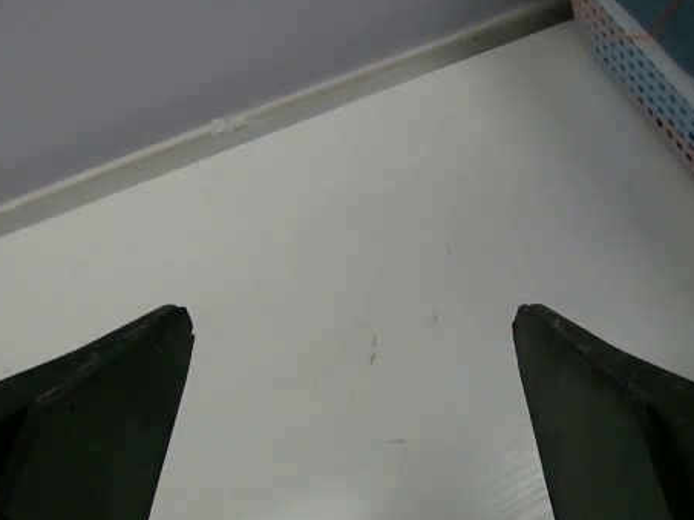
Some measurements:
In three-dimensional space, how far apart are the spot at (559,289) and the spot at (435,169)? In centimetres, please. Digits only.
11.8
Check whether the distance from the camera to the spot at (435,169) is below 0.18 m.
No
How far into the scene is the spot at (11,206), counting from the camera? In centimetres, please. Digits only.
47.3
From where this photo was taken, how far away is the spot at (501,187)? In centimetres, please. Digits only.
39.9
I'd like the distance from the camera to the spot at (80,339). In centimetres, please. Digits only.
40.0
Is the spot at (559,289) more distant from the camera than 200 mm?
Yes
